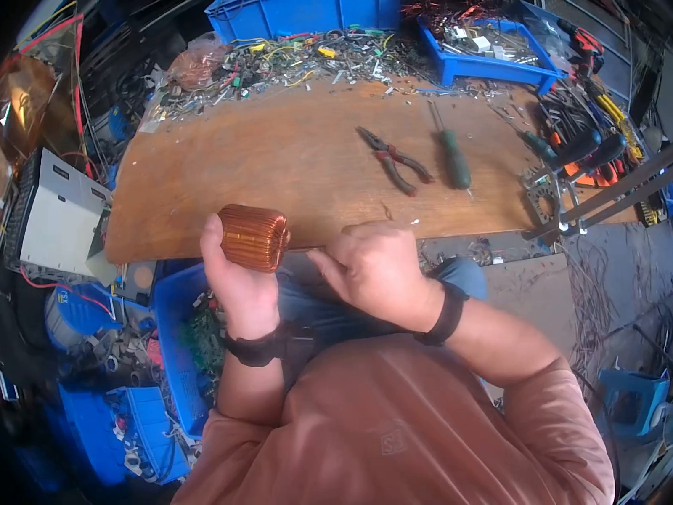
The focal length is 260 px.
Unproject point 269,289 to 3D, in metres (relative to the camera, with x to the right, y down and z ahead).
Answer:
(-0.069, 0.038, 0.261)

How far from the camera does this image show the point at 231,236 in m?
0.23

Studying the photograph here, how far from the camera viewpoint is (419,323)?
0.23 metres

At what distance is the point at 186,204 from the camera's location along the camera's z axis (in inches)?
17.48

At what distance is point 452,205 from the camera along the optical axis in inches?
14.63

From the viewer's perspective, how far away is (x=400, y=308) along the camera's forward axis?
225 millimetres

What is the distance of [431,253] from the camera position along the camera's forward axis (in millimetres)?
1083

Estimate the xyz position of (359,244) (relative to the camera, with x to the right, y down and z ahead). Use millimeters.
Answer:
(18, -6, 212)

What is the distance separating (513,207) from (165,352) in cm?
110.2

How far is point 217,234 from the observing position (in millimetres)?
219

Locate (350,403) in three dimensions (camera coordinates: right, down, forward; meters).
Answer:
(0.012, 0.162, 0.244)

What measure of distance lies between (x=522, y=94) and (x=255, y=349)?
702 mm

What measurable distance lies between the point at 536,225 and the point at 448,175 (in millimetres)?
179

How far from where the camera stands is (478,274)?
56.9 centimetres

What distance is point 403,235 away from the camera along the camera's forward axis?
0.746ft

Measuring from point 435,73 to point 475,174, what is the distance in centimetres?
25.5

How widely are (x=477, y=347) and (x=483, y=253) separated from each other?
94.7 cm

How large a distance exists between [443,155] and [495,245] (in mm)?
840
